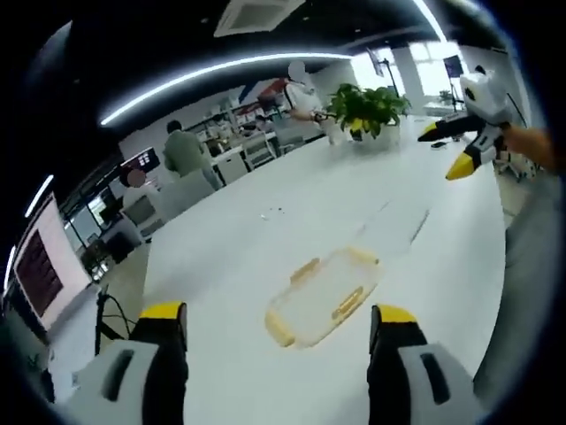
> Please identify which of point <193, 229> and point <187, 262> is nearest the camera. Reply in plain English.
Of point <193, 229> and point <187, 262>, the shallower in depth is point <187, 262>.
> How far does point <155, 263> sit from point <193, 229>? Reply in plain English.
The distance of point <193, 229> from point <155, 263> is about 0.21 meters.
> What distance separates point <349, 197> from point <145, 131>? Reply in plain English.
Point <349, 197> and point <145, 131> are 5.83 meters apart.
> Between point <202, 366> and point <155, 263>, how much farther out is the latter? Reply in plain English.
With point <202, 366> set to zero depth, point <155, 263> sits at 0.36 meters.
